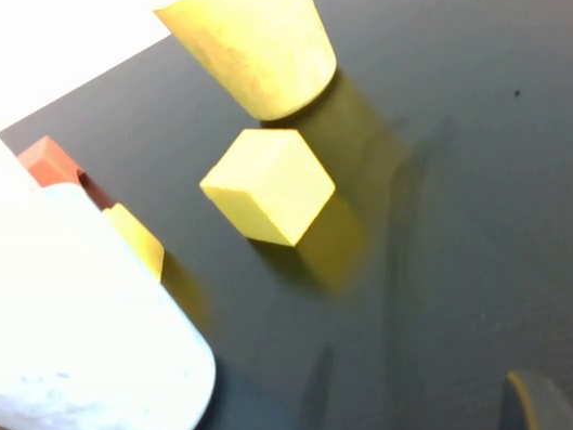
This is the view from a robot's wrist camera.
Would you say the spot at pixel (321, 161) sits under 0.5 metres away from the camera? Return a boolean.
true
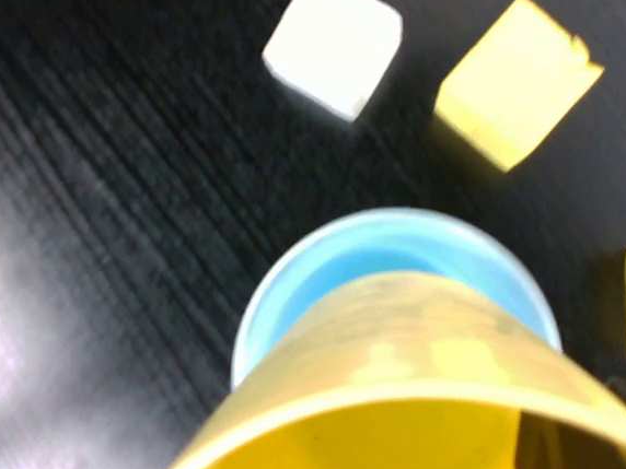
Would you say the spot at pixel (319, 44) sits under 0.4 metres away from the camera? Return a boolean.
true
